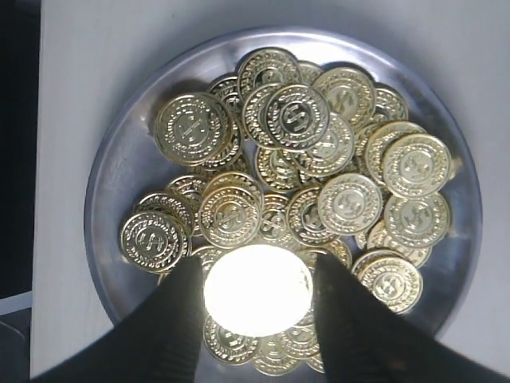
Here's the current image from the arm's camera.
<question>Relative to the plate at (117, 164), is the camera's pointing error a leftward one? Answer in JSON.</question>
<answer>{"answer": "no"}</answer>
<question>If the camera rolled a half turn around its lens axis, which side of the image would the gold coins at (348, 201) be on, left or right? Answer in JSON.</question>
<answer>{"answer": "left"}</answer>
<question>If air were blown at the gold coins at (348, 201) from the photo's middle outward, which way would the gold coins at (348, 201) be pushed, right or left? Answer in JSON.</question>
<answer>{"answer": "right"}</answer>
